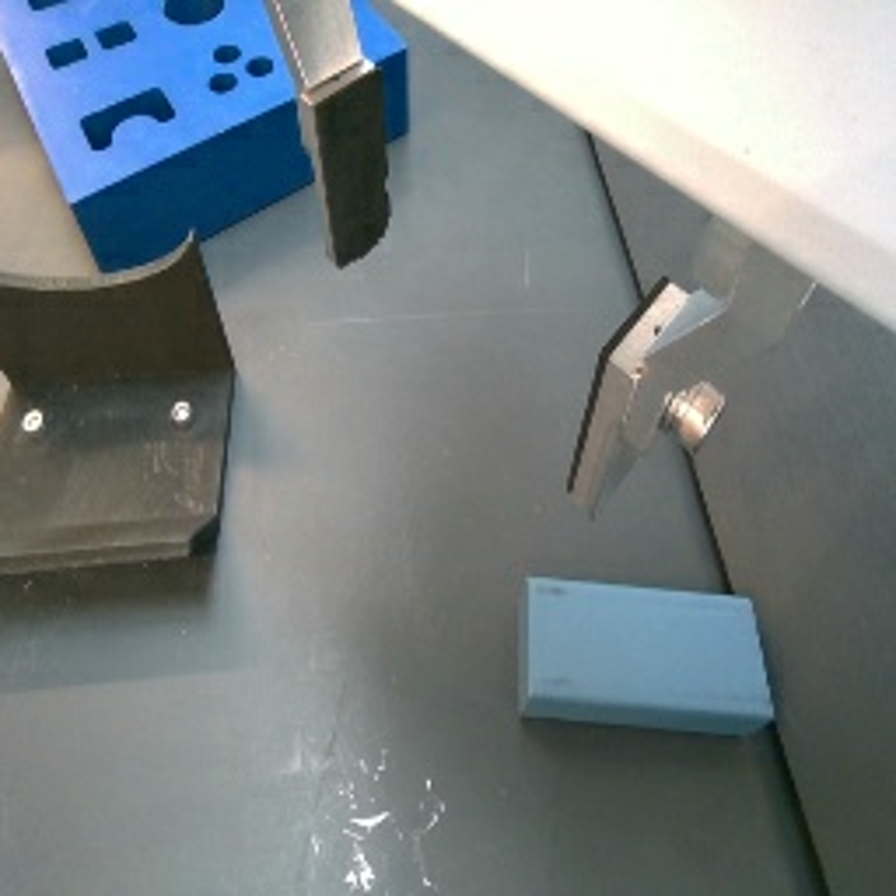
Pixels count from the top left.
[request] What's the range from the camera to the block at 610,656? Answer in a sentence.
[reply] Along the camera's viewing axis, the block at 610,656 is 228 millimeters out.
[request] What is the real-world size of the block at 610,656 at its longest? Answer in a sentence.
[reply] Based on the photo, the length of the block at 610,656 is estimated at 102 millimeters.
